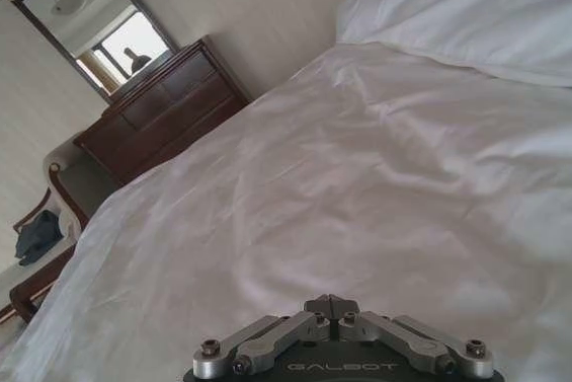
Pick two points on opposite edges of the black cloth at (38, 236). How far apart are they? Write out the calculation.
Physical size ≈ 42.0 cm
Endpoints: (15, 256), (58, 219)
Size in the image = √((58 − 15)² + (256 − 219)²) = 57 px
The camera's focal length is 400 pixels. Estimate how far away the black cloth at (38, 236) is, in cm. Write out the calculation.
Distance from the camera = focal length × physical size ÷ size in the image = 400 × 42.0 ÷ 57 = 294.7 cm
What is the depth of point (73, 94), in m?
3.01
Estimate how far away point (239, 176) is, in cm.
80.9
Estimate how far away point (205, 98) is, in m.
2.73
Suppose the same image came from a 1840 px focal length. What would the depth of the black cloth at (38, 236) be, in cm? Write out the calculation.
Distance from the camera = focal length × physical size ÷ size in the image = 1840 × 42.0 ÷ 57 = 1355.8 cm
